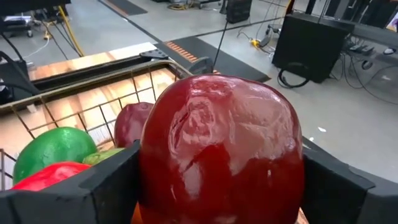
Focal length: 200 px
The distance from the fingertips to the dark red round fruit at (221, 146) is 4.2 cm.
